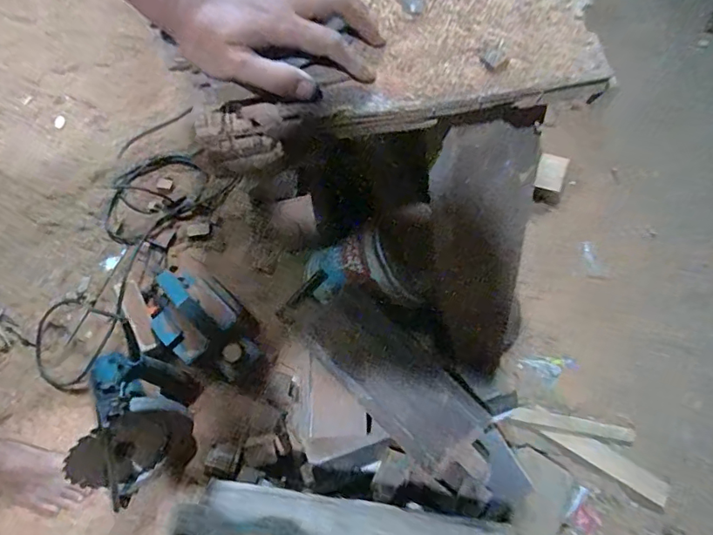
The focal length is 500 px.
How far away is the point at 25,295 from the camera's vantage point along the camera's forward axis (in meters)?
1.046

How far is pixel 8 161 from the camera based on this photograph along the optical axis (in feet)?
3.893

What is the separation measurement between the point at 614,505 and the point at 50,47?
1725mm

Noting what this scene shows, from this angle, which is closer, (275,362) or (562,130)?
(275,362)

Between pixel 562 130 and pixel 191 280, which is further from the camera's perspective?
pixel 562 130

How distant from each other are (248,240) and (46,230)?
0.460 m

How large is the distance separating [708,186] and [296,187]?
1.139m

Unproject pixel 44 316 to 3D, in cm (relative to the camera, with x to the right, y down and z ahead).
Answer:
(-64.5, 10.2, 103.8)

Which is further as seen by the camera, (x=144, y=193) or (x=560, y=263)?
(x=560, y=263)

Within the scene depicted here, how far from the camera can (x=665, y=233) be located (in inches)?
51.75

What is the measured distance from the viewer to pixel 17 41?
1314 mm

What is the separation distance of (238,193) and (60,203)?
1.376 ft

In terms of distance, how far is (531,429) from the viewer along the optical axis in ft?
3.462

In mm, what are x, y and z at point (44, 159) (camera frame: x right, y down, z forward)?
(-740, -258, 1195)

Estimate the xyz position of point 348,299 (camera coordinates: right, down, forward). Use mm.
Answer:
(-14, 55, 867)

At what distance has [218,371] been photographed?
3.082 ft

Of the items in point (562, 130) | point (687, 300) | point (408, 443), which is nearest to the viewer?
point (408, 443)

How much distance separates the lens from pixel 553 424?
1.051 m

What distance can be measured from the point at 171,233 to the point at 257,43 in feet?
2.598

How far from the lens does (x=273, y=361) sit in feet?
3.168

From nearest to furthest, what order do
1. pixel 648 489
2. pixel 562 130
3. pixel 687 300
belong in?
pixel 648 489 → pixel 687 300 → pixel 562 130

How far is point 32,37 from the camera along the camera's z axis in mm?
1320

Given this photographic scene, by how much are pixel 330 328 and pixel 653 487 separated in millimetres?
736
